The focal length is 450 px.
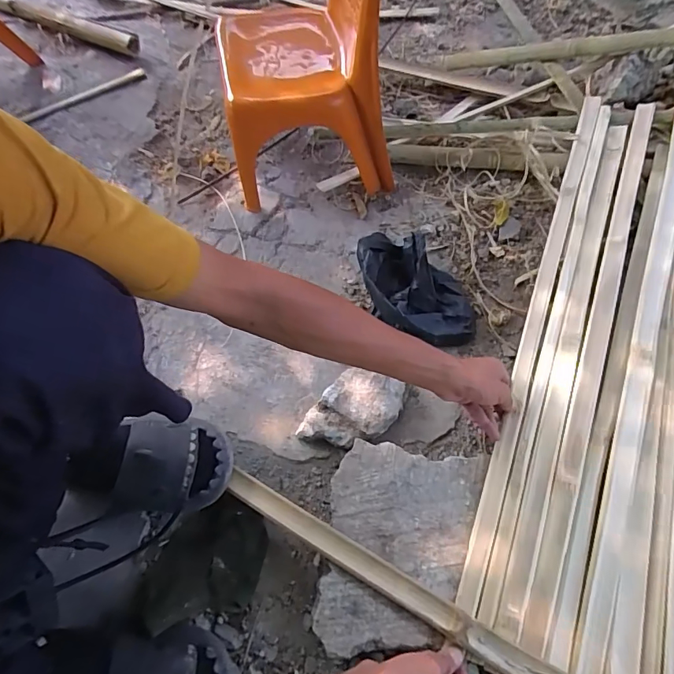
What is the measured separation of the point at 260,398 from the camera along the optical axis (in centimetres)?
74.2

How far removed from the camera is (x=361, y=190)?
0.94 m

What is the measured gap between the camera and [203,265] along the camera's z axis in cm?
40.2

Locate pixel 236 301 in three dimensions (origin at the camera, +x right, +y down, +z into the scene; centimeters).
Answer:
(-9.5, -3.3, 42.5)

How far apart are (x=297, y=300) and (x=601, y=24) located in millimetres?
1097

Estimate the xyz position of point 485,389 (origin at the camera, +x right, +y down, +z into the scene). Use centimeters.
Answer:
(18.9, 6.7, 57.6)

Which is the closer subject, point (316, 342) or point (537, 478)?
point (316, 342)

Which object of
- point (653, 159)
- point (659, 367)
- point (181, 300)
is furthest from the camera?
point (653, 159)

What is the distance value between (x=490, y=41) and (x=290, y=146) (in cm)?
56.0

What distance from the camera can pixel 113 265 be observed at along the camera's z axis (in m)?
0.33

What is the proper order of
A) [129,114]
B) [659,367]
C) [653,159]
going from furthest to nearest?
[129,114], [653,159], [659,367]

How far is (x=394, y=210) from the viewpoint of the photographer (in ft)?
2.99

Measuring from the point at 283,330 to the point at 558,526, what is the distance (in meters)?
0.43

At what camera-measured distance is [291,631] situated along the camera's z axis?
0.61 metres

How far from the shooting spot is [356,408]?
0.67 meters

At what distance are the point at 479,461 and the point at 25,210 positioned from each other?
57.7cm

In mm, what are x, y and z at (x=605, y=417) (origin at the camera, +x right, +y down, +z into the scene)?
(359, 108, 602)

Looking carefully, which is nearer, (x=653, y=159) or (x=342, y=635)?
(x=342, y=635)

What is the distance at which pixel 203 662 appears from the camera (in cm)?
55.9

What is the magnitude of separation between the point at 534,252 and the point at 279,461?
0.57 m

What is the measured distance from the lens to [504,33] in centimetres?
108.4

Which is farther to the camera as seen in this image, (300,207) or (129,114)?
(129,114)

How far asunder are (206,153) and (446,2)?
2.513 feet
